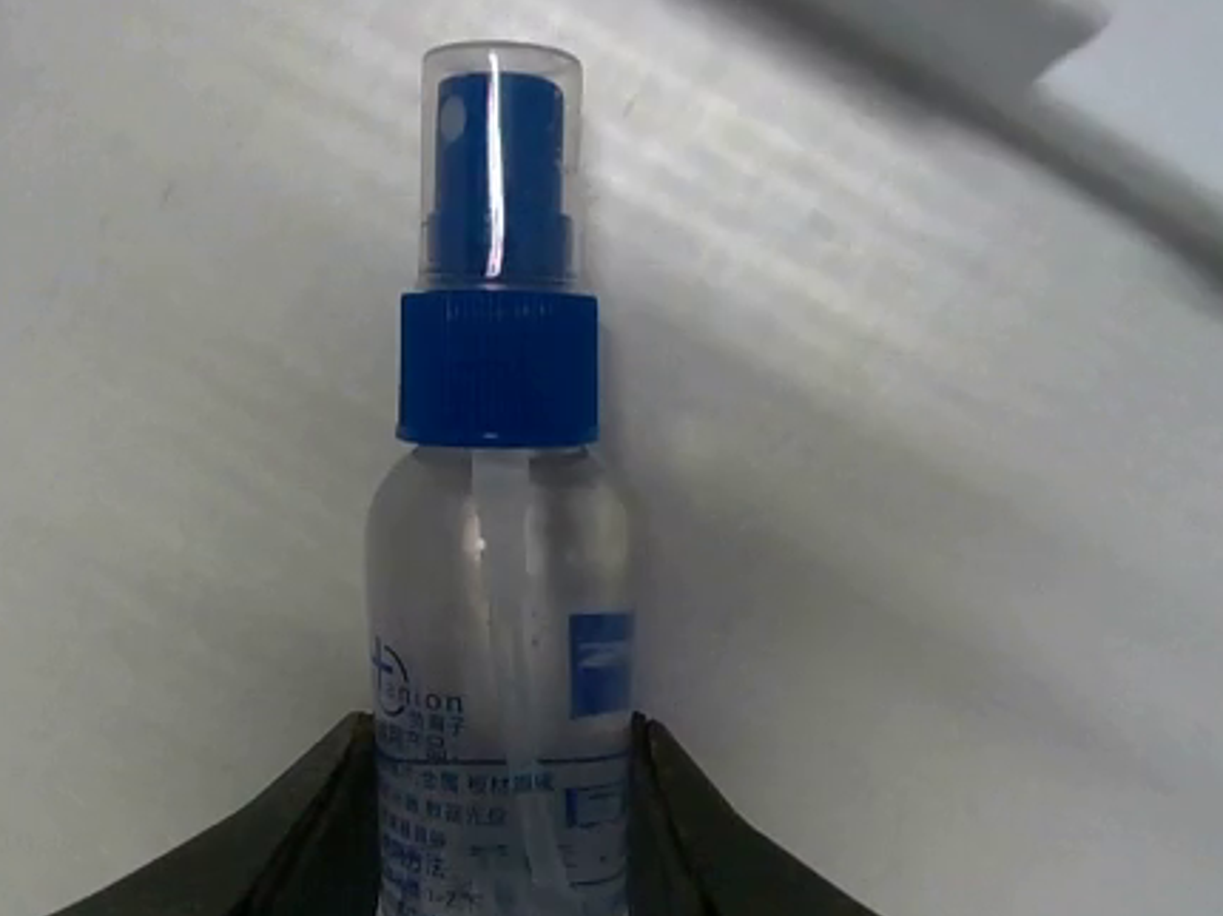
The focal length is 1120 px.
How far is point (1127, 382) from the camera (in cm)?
13.7
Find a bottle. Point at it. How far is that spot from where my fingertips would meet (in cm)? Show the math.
Where the fingertips would meet: pixel (508, 747), depth ≈ 14.9 cm
Bottle: pixel (501, 522), depth ≈ 12.0 cm
Ahead = object depth - fingertip depth = 12.0 - 14.9 = -2.9 cm
Right of the fingertips ≈ 0.1 cm
Down from the fingertips ≈ -2.7 cm
Straight-line distance = √(ahead² + right² + down²) = √((-2.9)² + 0.1² + (-2.7)²) = 4.0 cm
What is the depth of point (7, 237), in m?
0.137
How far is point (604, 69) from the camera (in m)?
0.130
